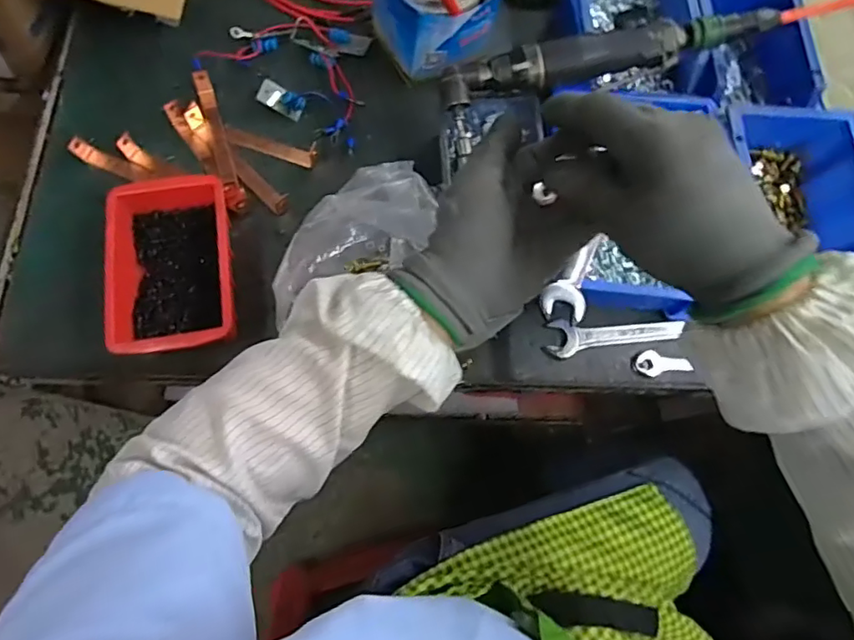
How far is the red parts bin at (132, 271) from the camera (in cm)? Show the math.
Opposite edges: (169, 177), (169, 352)
Real size: about 15.1 cm
Size in the image = 352 - 177 = 175 px
Focal length: about 550 px
Depth = focal length * real size / size in the image = 550 * 15.1 / 175 = 47.5 cm
